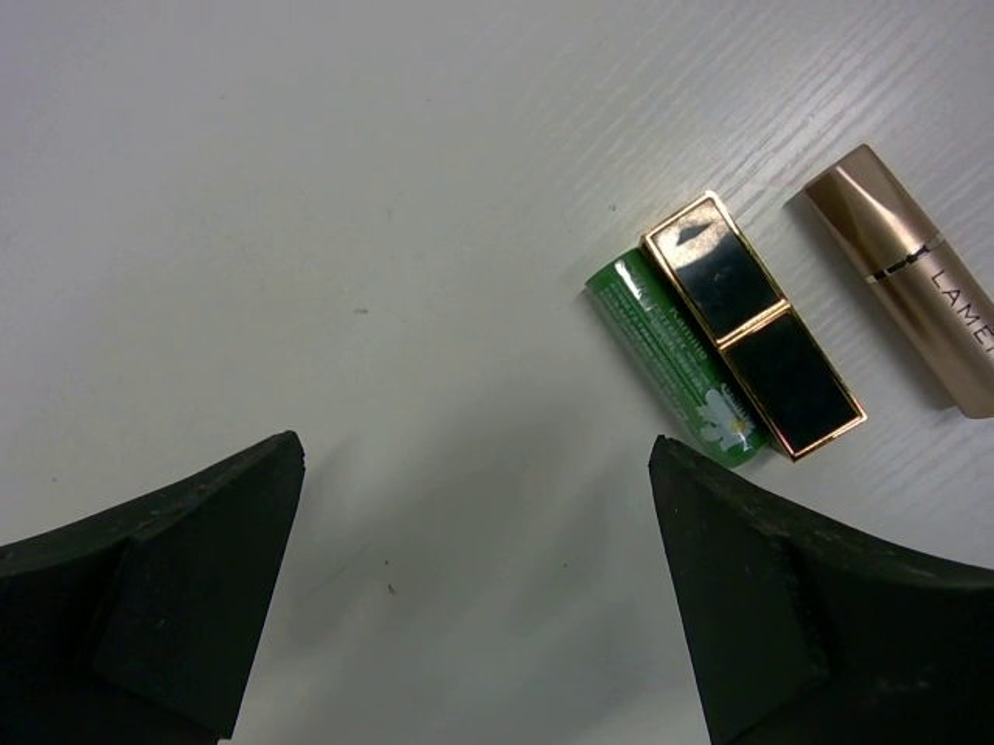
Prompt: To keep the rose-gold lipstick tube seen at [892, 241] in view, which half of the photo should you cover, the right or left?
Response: left

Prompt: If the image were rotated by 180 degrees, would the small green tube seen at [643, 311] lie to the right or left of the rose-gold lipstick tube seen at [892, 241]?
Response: right

